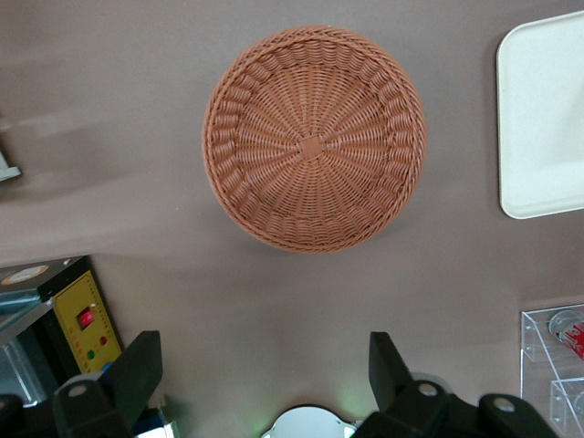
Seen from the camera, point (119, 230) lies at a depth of 57.5cm.
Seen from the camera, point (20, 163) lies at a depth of 54.7cm.
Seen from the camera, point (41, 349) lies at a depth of 48.5cm.
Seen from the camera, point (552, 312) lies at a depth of 58.4cm.
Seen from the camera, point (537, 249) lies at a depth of 55.3cm.
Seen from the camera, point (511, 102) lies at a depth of 48.7cm.
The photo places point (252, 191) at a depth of 52.9cm.
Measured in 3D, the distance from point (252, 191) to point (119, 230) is 23.5cm.
